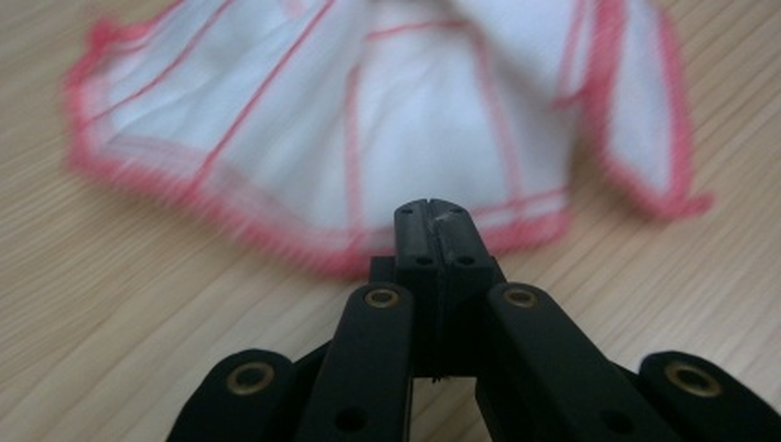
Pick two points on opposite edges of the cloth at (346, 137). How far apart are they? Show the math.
True span ≈ 20.9 cm
Endpoints: (74, 137), (689, 137)
Span in pixels = 689 - 74 = 615 px
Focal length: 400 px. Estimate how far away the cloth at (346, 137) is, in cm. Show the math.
Distance from the camera = focal length · true span / span in pixels = 400 · 20.9 / 615 = 13.6 cm
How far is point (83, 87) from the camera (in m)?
0.157
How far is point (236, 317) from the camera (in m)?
0.111
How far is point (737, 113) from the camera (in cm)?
12.3
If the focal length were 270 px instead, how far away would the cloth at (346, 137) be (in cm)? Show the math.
Distance from the camera = focal length · true span / span in pixels = 270 · 20.9 / 615 = 9.2 cm
